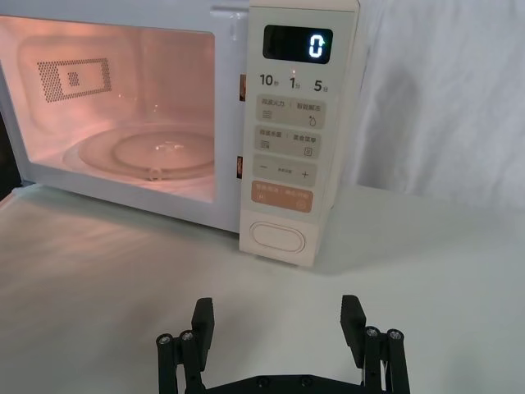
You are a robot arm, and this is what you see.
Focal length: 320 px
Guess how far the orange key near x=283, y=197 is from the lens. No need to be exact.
About 12 inches.
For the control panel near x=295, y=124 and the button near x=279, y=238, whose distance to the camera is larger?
The button.
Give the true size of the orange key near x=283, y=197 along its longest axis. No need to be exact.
About 2 inches.
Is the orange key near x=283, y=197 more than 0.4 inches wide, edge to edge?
Yes.
